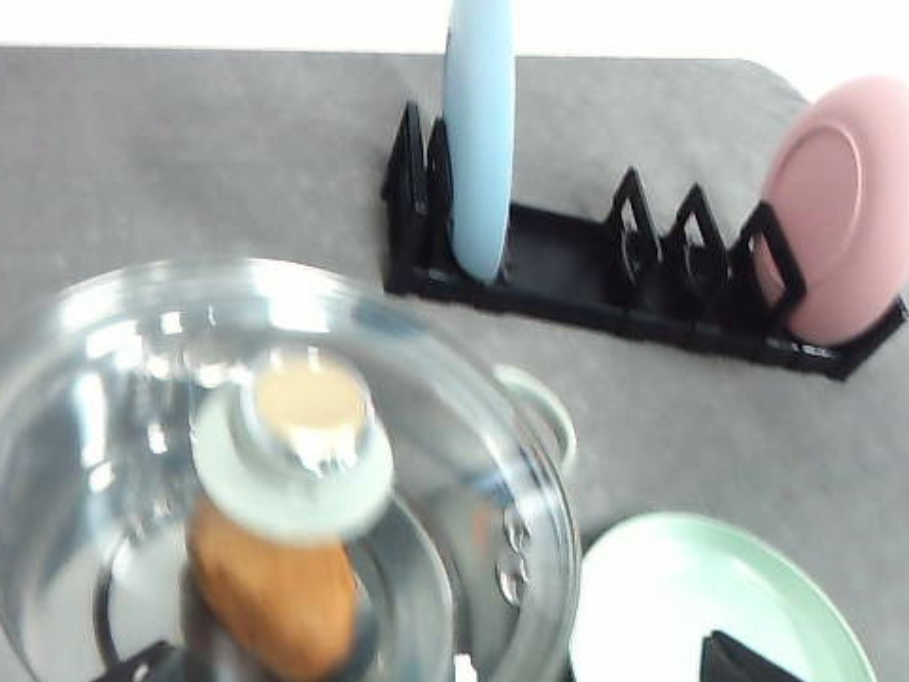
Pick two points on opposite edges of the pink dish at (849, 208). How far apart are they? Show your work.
True size ≈ 17.5 cm
Edge pixels: (833, 90), (876, 322)
Apparent size = √((876 − 833)² + (322 − 90)²) = 236 px
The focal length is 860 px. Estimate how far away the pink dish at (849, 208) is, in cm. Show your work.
Distance from the camera = focal length × true size ÷ apparent size = 860 × 17.5 ÷ 236 = 63.8 cm
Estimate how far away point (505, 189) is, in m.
0.54
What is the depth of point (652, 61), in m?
1.00
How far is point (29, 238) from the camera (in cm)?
55.2
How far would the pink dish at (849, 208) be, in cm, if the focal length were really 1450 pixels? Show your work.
Distance from the camera = focal length × true size ÷ apparent size = 1450 × 17.5 ÷ 236 = 107.5 cm
